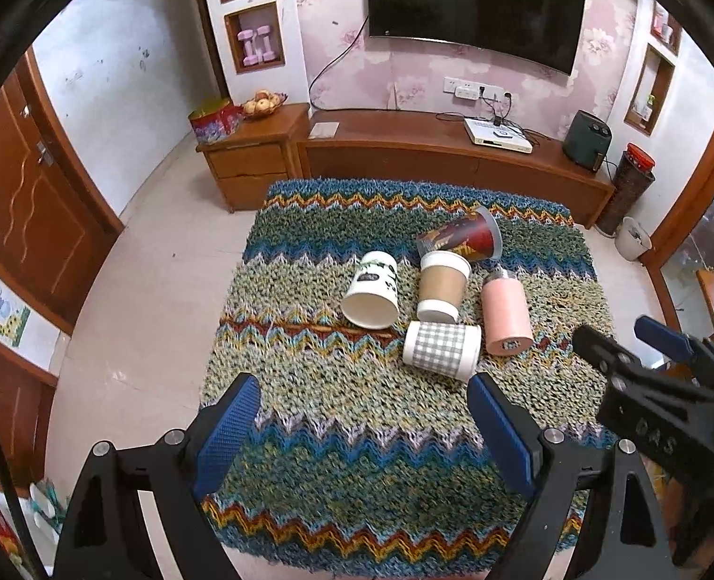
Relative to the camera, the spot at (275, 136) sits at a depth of 1095 millimeters.
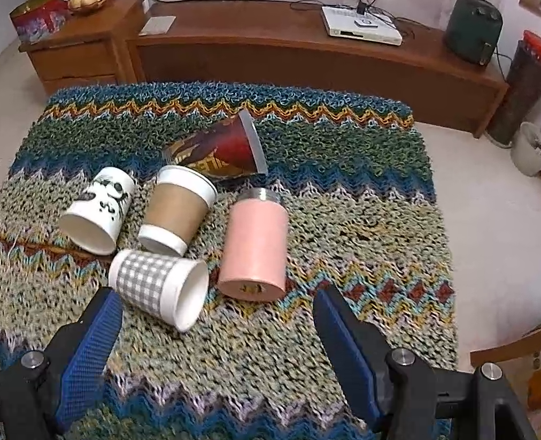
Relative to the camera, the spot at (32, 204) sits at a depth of 380 millimeters.
